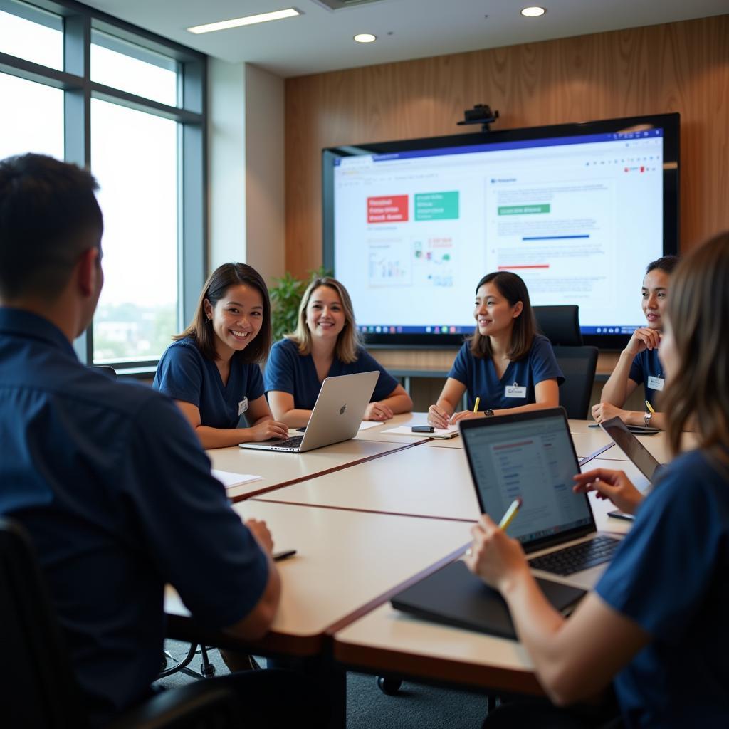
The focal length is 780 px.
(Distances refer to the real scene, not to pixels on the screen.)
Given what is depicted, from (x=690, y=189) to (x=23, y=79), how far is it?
13.2 ft

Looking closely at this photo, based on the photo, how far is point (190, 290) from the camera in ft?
18.9

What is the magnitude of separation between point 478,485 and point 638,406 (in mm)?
3986

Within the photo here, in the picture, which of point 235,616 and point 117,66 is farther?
point 117,66

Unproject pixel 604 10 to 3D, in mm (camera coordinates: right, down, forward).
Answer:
(1416, -2088, 4602)

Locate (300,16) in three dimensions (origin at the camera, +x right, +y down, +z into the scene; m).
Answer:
(-0.38, -2.08, 4.67)

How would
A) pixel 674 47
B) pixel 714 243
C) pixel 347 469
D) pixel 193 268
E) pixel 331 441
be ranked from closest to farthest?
pixel 714 243 < pixel 347 469 < pixel 331 441 < pixel 674 47 < pixel 193 268

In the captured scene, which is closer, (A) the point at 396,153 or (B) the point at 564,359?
(B) the point at 564,359

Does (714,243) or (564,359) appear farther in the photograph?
(564,359)

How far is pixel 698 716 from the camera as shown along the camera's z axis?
35.4 inches

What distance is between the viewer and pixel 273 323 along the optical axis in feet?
18.8

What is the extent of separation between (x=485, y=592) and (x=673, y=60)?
4.54m

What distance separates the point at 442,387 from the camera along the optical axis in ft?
18.4

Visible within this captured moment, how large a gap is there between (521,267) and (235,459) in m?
3.15

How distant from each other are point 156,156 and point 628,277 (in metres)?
3.29

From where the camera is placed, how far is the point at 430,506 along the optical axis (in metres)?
1.88

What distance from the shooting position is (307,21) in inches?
187

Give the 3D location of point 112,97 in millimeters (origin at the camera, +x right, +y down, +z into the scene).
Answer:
(-1582, -1676, 4895)

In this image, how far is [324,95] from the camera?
587cm

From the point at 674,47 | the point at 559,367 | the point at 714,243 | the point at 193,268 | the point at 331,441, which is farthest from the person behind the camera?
the point at 193,268

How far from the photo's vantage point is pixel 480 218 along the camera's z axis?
5.25 metres

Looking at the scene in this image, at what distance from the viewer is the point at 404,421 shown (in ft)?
11.4

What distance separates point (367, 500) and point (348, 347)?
1785 mm
